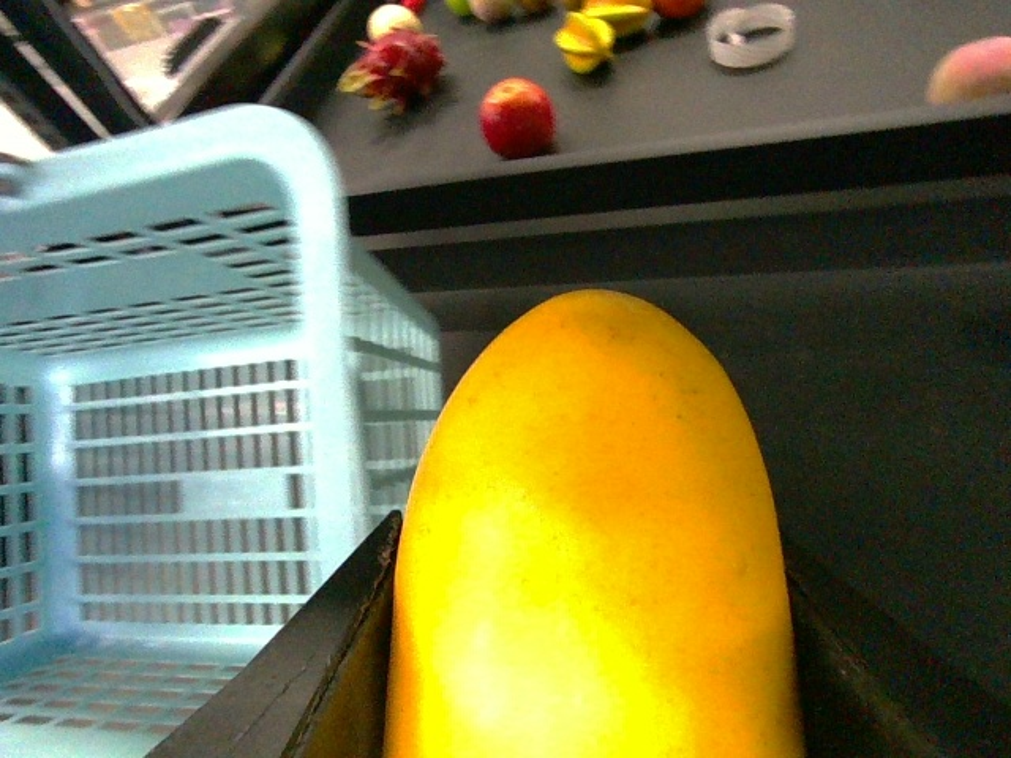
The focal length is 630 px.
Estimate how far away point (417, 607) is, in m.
0.072
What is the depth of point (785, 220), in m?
0.517
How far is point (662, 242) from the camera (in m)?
0.565
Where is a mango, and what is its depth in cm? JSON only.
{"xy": [593, 553], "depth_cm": 6.6}
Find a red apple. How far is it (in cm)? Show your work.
Pixel: (517, 116)
Edge pixels: (479, 118), (555, 118)
Size in pixels = 555 - 479 = 76 px
Real size ≈ 9.3 cm
Depth = focal length * real size / size in pixels = 630 * 9.3 / 76 = 77.1 cm
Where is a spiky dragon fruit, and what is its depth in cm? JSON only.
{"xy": [392, 70], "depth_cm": 93.7}
